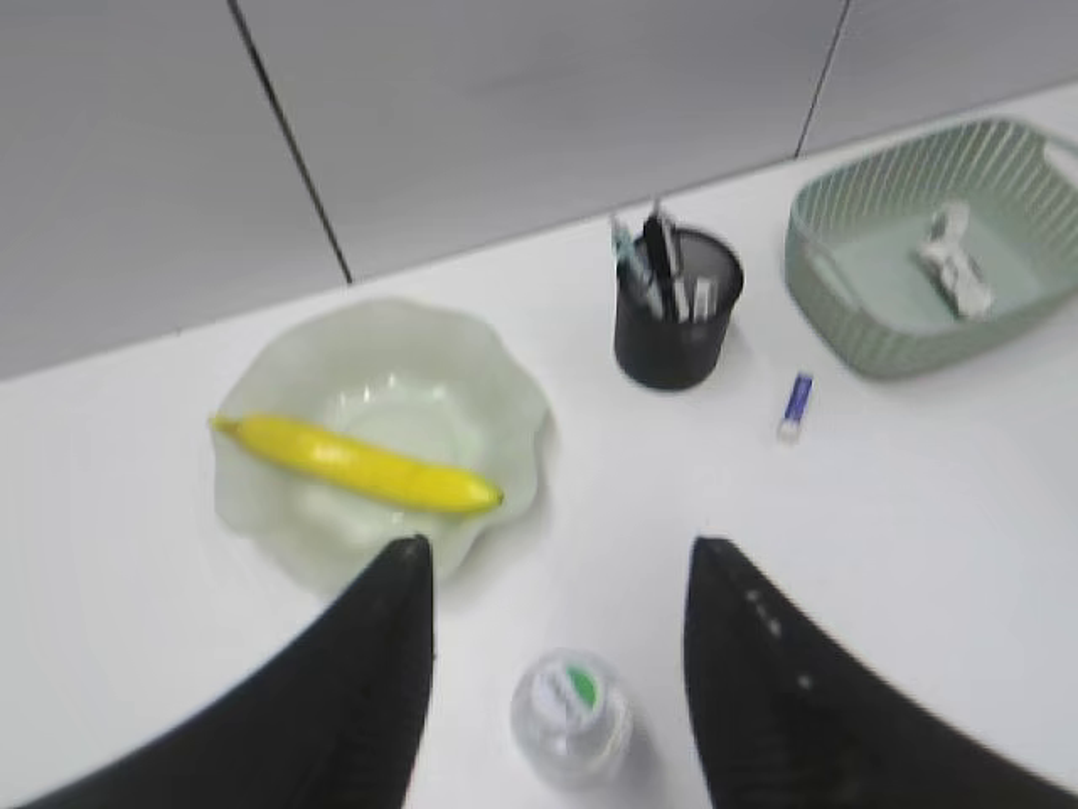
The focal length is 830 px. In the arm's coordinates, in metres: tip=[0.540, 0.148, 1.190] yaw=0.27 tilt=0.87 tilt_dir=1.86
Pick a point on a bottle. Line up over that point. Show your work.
Bottle: at (570, 703)
Going straight down, the gripper lands at: (560, 756)
Offset right in the image ≈ 0.005 m
Offset up in the image ≈ 0.016 m
Image right, in the arm's axes = (cos(yaw), sin(yaw)) = (cos(0.27), sin(0.27)) = (0.964, 0.267)
Image up, in the arm's axes = (-sin(yaw), cos(yaw)) = (-0.267, 0.964)
Move = offset right * image right + offset up * image up = 0.005 * (0.964, 0.267) + 0.016 * (-0.267, 0.964) = (0.001, 0.017) m
Target = tip + move = (0.540, 0.148) + (0.001, 0.017) = (0.541, 0.165) m
Length of the move = sqrt(0.001^2 + 0.017^2) = 0.017 m
Lined up already (within 0.02 m)? 0.017 < 0.02, so yes
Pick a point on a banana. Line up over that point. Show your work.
Banana: at (361, 467)
Going straight down, the gripper lands at: (560, 756)
Offset right in the image ≈ -0.131 m
Offset up in the image ≈ 0.176 m
Image right, in the arm's axes = (cos(yaw), sin(yaw)) = (cos(0.27), sin(0.27)) = (0.964, 0.267)
Image up, in the arm's axes = (-sin(yaw), cos(yaw)) = (-0.267, 0.964)
Move = offset right * image right + offset up * image up = -0.131 * (0.964, 0.267) + 0.176 * (-0.267, 0.964) = (-0.173, 0.135) m
Target = tip + move = (0.540, 0.148) + (-0.173, 0.135) = (0.367, 0.283) m
Length of the move = sqrt((-0.173)^2 + 0.135^2) = 0.219 m
Lined up already (within 0.02 m)? 0.219 >= 0.02, so no
